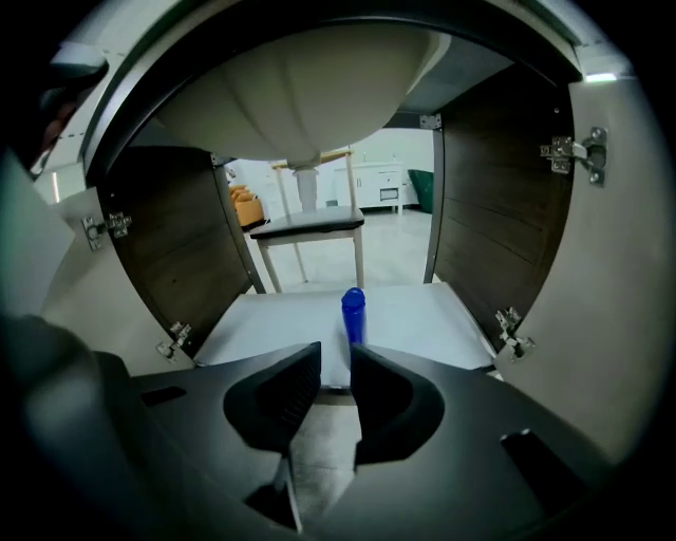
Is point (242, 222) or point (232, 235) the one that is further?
point (242, 222)

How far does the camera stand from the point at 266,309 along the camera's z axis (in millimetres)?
460

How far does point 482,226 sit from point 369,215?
2.308 m

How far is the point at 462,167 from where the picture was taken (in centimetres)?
29.2

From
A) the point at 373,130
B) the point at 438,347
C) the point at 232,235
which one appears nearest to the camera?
the point at 373,130

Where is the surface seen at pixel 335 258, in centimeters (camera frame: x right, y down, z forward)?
(-2.0, -7.0, 121.9)

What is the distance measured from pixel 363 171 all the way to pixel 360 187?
0.761ft

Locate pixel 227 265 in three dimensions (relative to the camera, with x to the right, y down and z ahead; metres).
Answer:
(-0.381, -0.006, 0.486)

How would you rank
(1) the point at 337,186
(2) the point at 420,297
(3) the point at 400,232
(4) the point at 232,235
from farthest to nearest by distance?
(1) the point at 337,186, (3) the point at 400,232, (4) the point at 232,235, (2) the point at 420,297

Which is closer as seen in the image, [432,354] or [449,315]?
[432,354]

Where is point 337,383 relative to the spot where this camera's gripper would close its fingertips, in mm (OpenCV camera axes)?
(6, 163, 152)

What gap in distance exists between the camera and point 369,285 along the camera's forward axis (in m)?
0.901

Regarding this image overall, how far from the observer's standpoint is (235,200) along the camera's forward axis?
2.303 meters

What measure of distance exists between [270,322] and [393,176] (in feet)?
7.945

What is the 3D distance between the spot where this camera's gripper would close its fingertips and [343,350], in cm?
24.7

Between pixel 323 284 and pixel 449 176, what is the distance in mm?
791

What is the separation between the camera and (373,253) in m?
1.264

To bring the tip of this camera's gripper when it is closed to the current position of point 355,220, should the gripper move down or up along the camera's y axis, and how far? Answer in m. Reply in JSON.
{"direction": "up", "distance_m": 0.194}

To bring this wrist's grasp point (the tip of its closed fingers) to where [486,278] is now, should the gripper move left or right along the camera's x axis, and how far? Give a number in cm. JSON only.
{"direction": "right", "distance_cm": 32.8}

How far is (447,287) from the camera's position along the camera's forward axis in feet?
1.396

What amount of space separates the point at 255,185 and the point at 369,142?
7.387 ft

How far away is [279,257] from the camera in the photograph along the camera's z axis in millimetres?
1413

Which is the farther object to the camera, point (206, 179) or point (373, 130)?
point (206, 179)

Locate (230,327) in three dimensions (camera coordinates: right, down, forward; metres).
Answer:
(-0.314, 0.175, 0.399)

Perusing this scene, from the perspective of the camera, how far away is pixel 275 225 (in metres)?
0.552

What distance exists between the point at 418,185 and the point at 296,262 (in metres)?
2.121

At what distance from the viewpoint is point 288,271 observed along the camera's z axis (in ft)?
3.756
